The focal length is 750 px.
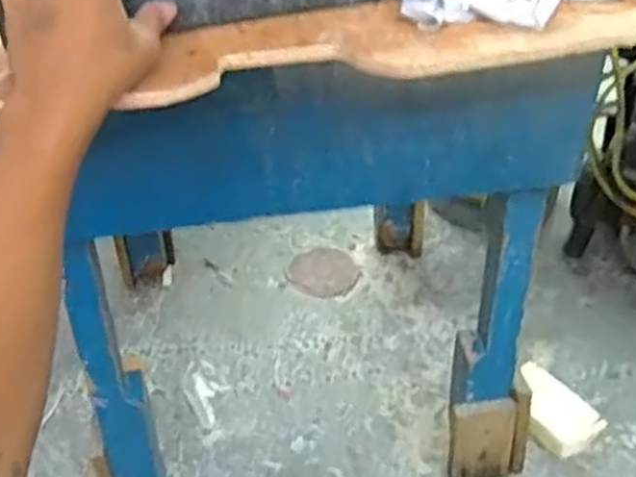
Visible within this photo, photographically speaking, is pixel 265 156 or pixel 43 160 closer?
pixel 43 160

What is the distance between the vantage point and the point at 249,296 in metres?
1.370

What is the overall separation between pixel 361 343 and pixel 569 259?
429 millimetres

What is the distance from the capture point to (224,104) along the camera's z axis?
640mm

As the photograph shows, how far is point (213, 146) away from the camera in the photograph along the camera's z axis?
26.34 inches

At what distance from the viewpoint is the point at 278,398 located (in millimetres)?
1211

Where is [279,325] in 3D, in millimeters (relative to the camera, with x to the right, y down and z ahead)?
(-71, 149, 1319)

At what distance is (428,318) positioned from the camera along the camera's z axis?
1344 mm

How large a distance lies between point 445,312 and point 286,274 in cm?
29.3

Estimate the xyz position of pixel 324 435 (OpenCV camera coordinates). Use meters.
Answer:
(0.006, 0.292, 1.162)

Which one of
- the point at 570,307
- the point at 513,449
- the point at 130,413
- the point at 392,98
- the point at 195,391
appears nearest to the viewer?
the point at 392,98

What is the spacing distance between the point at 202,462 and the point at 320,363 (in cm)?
25.5

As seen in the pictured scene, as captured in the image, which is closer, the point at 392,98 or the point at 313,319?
the point at 392,98

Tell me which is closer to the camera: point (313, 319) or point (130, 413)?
point (130, 413)

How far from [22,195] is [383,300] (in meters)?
1.036

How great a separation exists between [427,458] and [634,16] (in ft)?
2.506

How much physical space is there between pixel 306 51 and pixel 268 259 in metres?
0.944

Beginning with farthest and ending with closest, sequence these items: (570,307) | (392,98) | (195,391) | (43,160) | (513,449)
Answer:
1. (570,307)
2. (195,391)
3. (513,449)
4. (392,98)
5. (43,160)

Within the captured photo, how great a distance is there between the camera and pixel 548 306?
52.01 inches

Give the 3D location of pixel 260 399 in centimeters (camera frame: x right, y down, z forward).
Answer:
(-9.6, 25.3, 121.2)

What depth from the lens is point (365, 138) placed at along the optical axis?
0.720 metres

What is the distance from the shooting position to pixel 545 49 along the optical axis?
1.655ft

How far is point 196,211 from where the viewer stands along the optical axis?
0.716 metres
